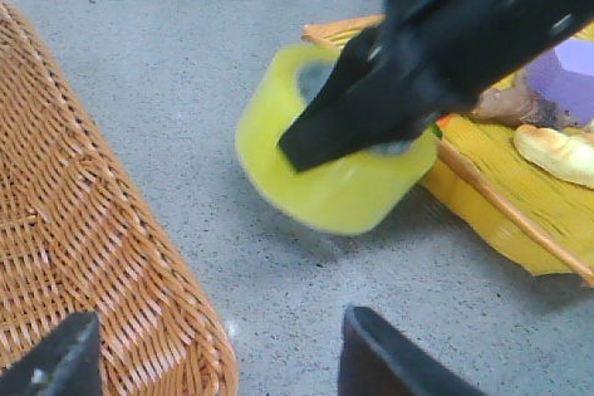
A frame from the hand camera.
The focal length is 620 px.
Q: Do I correct left or right to get aligned with the yellow basket at (x=549, y=213)? Reply in plain English.
A: The yellow basket at (x=549, y=213)? right.
Q: what depth is the yellow basket at (x=549, y=213) at
Reply in plain English.
A: Around 0.485 m.
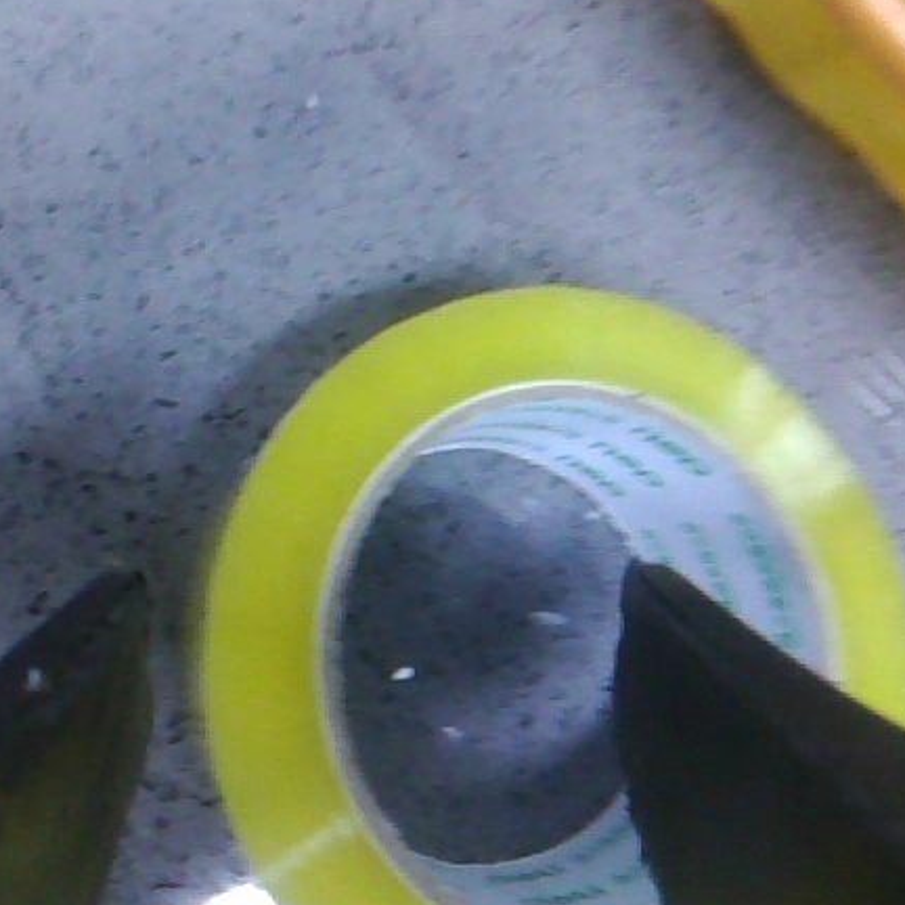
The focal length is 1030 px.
Q: Do I correct left or right to get aligned with the tape at (x=616, y=396)? Reply in plain English.
A: The tape at (x=616, y=396)? right.
Q: what depth is the tape at (x=616, y=396) at
Reply in plain English.
A: Around 0.158 m.
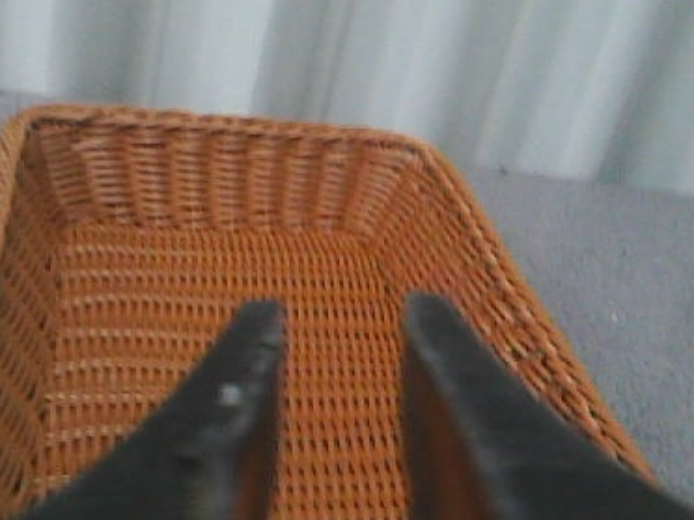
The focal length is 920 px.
Q: Do I correct left or right to get aligned with the brown wicker basket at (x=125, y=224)? Reply in plain English.
A: The brown wicker basket? left.
Q: what depth is the brown wicker basket at
Reply in plain English.
A: Around 0.484 m.
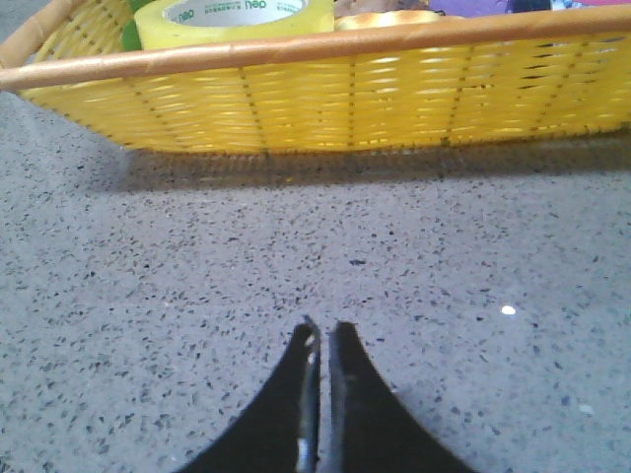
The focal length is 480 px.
Q: Do I correct left or right to get aligned with the yellow basket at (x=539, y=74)? Reply in plain English.
A: The yellow basket? right.
Q: what depth is the tape at (x=170, y=24) at
Reply in plain English.
A: Around 0.254 m.
